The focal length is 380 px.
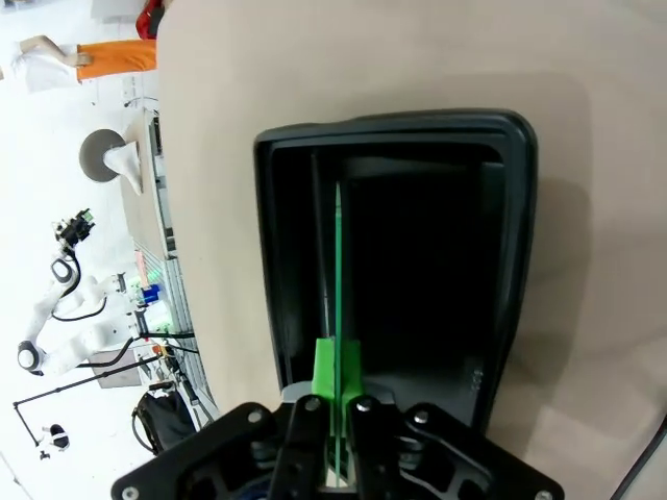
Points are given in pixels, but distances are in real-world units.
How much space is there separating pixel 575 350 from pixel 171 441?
176.8 cm

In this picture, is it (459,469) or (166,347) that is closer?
(459,469)

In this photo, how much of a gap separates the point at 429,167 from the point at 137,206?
182.6 cm

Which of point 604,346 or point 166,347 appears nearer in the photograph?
point 604,346

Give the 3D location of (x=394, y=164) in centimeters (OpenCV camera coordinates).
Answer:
(2.4, -3.7, 13.8)

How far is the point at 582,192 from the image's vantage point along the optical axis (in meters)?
0.094

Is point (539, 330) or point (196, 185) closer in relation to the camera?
point (539, 330)

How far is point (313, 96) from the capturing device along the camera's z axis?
18.4 cm

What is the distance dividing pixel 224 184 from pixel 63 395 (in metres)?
2.810

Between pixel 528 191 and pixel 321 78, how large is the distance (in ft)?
0.429

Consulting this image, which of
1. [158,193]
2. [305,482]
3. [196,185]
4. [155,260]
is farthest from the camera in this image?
[155,260]

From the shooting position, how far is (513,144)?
82mm

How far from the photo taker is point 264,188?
186 mm

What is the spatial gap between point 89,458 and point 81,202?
77.89 inches

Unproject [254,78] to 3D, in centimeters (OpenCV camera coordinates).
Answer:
(-5.3, -12.3, 22.7)

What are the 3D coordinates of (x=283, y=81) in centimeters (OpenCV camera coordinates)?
(-2.9, -10.5, 20.2)

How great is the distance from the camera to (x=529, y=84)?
97 mm

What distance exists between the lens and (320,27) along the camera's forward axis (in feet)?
0.543

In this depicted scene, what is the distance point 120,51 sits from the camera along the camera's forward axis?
1.624m

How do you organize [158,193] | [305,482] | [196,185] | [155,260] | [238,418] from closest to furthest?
[305,482] → [238,418] → [196,185] → [158,193] → [155,260]

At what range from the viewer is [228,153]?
0.934ft

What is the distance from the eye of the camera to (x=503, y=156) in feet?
0.288

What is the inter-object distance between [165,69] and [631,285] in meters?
0.502
